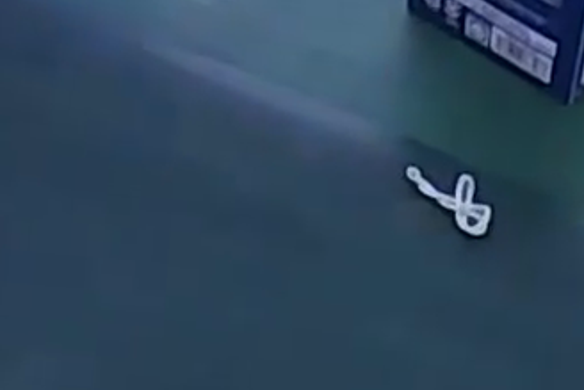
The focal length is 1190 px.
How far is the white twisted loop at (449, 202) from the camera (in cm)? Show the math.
Edges: (411, 164), (487, 234)
True size ≈ 3.5 cm
Size in pixels = sqrt((487 - 411)^2 + (234 - 164)^2) = 103 px
Distance from the camera = focal length * true size / size in pixels = 1190 * 3.5 / 103 = 40.4 cm
